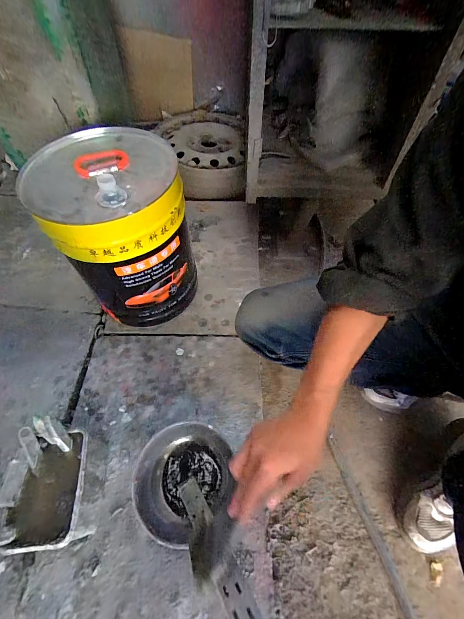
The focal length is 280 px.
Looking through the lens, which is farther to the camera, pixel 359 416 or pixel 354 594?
pixel 359 416

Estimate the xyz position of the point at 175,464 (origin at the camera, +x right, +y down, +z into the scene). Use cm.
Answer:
(-10.2, 28.0, 51.3)

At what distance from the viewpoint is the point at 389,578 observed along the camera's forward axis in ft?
1.63

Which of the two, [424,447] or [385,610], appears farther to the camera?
[424,447]

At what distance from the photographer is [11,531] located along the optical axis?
0.39m

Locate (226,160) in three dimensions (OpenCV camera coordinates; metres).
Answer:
(-0.017, -0.469, 0.890)

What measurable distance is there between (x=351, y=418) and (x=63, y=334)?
2.338ft

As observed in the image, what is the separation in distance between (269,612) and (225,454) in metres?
0.22

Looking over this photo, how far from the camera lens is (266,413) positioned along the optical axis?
0.64 metres

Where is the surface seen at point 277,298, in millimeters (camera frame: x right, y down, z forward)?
(80, -19, 495)

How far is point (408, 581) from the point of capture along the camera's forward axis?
1.634 feet

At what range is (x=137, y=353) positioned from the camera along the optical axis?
2.170 feet

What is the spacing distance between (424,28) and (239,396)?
0.81m

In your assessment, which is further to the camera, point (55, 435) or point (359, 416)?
point (359, 416)

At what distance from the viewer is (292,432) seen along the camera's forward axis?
1.094 feet

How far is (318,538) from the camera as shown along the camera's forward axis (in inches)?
20.96

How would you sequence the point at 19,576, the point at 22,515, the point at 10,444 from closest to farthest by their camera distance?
1. the point at 22,515
2. the point at 19,576
3. the point at 10,444

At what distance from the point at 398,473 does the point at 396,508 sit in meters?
0.07

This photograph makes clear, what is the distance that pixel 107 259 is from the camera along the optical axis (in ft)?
1.58

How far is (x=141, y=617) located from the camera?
0.42 meters

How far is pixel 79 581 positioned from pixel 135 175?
0.67 meters

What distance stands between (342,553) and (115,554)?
0.40 m

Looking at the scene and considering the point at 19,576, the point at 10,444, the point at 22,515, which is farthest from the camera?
the point at 10,444
